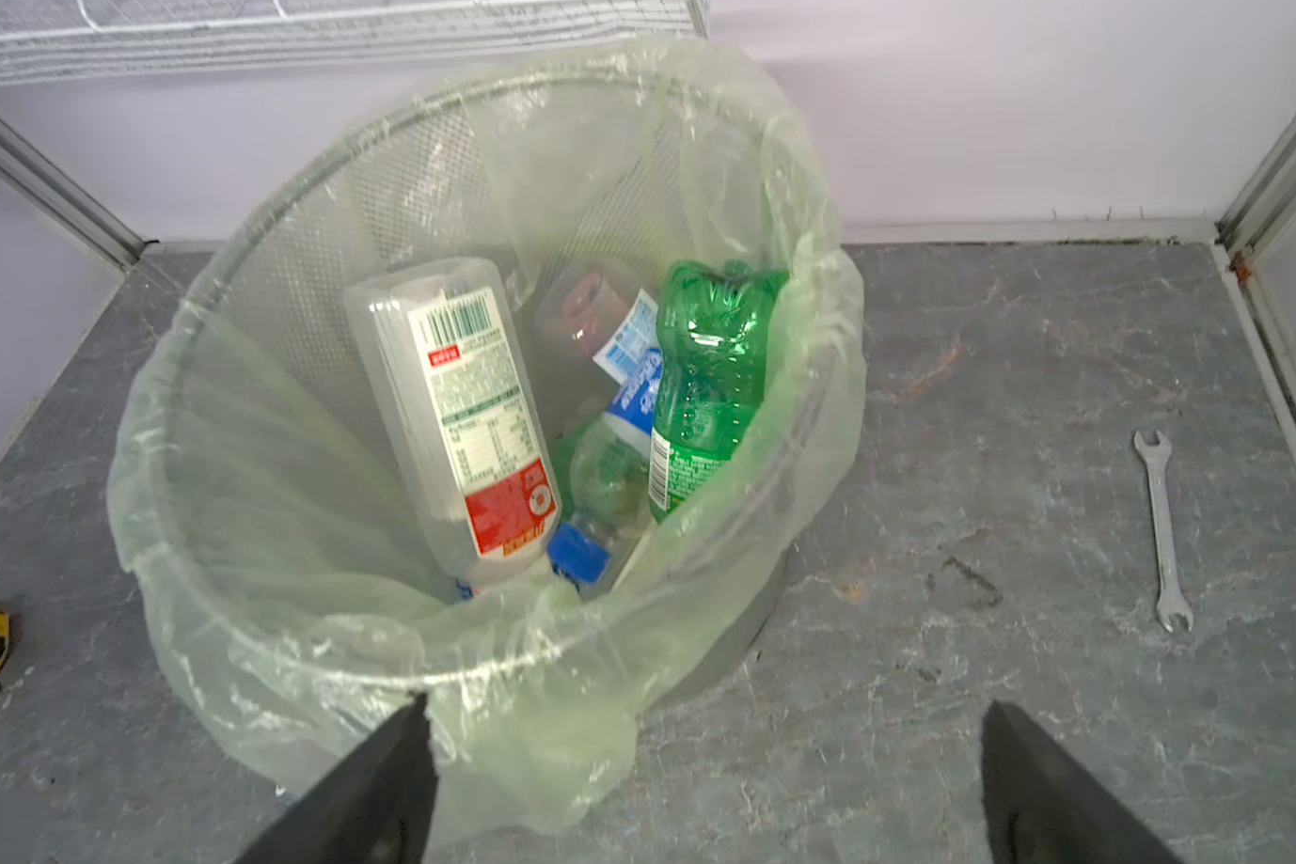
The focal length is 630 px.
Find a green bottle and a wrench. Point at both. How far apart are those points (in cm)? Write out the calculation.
Green bottle: pixel (717, 305), depth ≈ 27.6 cm
Wrench: pixel (1156, 450), depth ≈ 46.5 cm
Offset in the image plane ≈ 33.5 cm
Depth offset = 46.5 − 27.6 = 18.9 cm
Straight-line distance = √(offset in the image plane² + depth offset²) = √(33.5² + 18.9²) = 38.5 cm
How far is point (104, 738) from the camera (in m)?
0.459
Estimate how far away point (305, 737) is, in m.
0.174
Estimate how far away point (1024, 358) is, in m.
0.518
